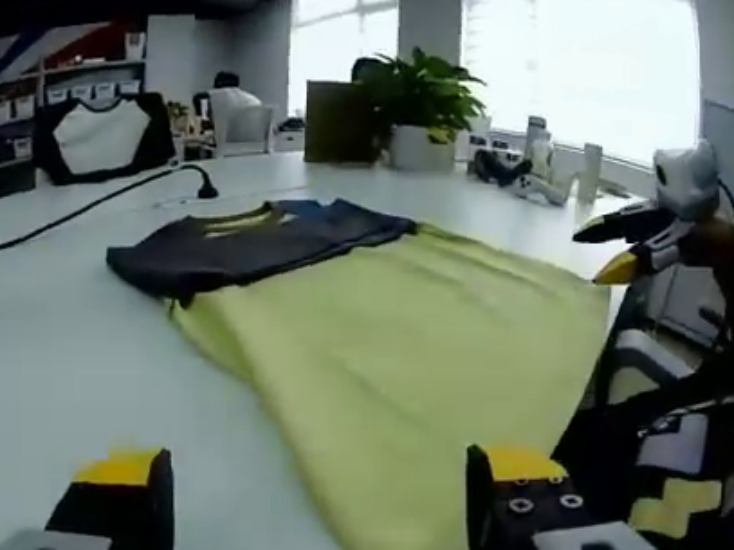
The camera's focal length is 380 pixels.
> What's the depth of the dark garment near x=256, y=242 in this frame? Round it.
15 inches.
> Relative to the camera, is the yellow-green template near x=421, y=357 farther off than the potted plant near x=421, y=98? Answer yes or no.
No.
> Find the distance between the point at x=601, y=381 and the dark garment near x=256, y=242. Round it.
18 inches.
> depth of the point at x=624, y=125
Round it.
71 inches.
